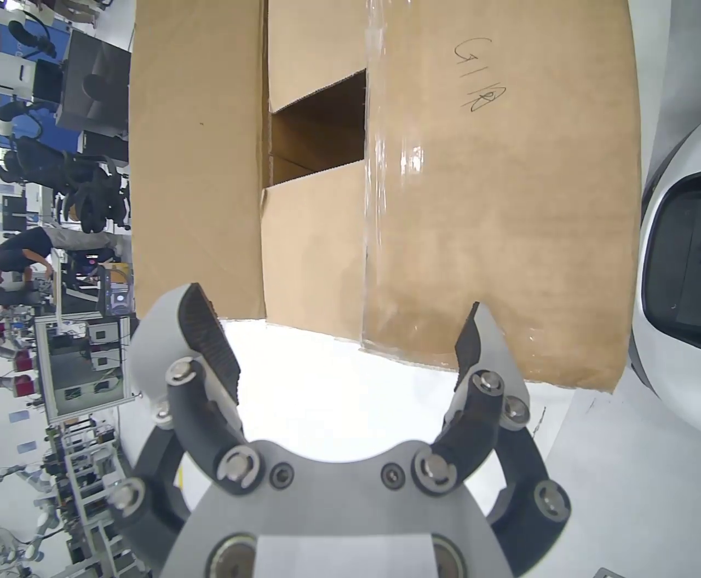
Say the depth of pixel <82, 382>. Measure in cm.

Estimated at 268.6 centimeters.

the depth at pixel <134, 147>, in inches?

Approximately 8.9 inches.

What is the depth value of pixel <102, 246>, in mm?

I'd estimate 2952 millimeters.

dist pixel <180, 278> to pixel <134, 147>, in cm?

approx 12.7 centimeters

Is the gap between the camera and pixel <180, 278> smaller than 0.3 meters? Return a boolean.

true

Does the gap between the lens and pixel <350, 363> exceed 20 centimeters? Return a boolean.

true

